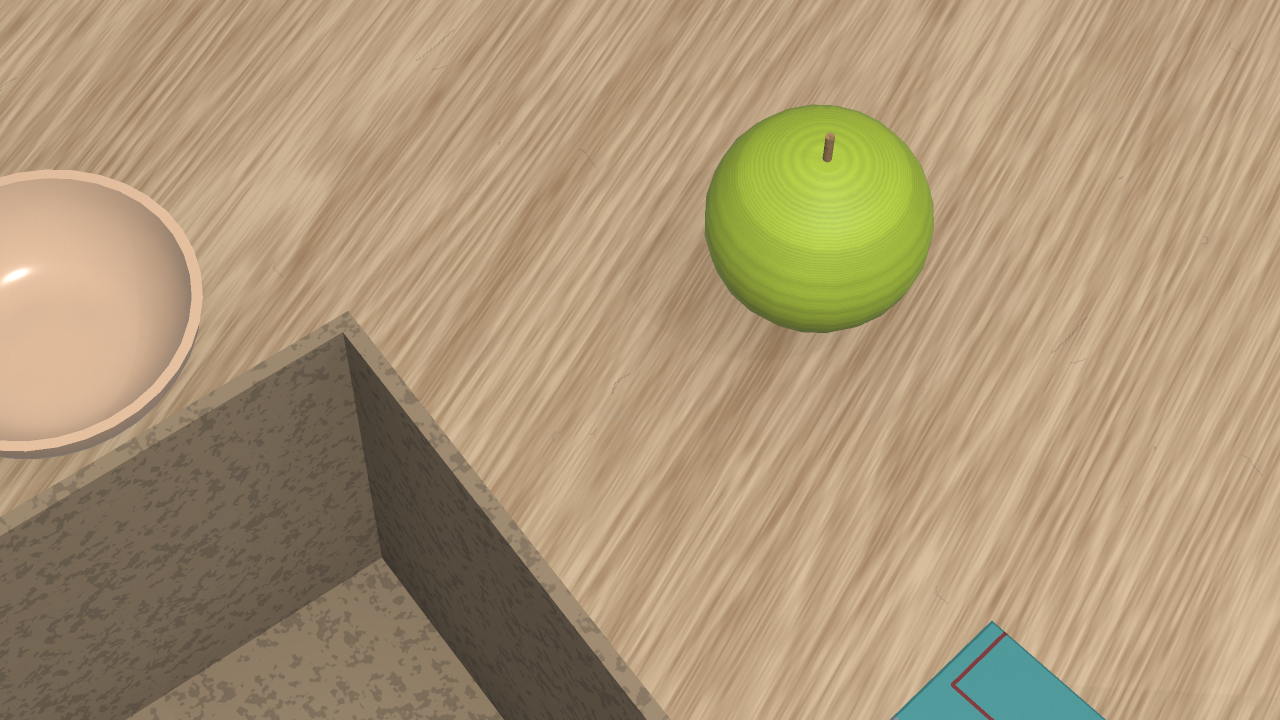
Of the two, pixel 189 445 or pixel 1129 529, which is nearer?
pixel 189 445

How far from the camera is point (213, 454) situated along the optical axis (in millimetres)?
559

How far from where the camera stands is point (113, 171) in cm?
72.1

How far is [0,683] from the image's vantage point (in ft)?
1.89

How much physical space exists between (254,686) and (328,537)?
1.79 inches

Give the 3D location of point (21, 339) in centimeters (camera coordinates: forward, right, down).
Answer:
(68.7, -17.3, -0.6)

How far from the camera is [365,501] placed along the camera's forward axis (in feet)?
2.05

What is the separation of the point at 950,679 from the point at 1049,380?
146 millimetres

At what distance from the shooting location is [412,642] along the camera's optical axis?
0.64m

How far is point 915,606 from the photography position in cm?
65.4

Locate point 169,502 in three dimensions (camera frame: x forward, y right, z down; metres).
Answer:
(0.562, -0.108, 0.033)

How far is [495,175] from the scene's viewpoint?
72.2 centimetres

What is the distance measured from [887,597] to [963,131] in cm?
15.6

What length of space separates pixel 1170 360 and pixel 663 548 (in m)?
0.16

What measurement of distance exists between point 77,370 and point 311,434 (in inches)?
5.08

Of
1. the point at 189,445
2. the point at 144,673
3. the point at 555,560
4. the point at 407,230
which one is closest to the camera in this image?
the point at 189,445

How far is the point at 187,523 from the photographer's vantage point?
575mm

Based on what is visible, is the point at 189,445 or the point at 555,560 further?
the point at 555,560

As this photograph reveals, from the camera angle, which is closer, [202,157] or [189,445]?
[189,445]

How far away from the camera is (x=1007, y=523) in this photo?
66.7 centimetres

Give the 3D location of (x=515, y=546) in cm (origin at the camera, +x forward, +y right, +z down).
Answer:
(52.8, -2.7, 4.0)

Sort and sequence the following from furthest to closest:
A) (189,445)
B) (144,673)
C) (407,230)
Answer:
1. (407,230)
2. (144,673)
3. (189,445)

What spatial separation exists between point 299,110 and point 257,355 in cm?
8.5
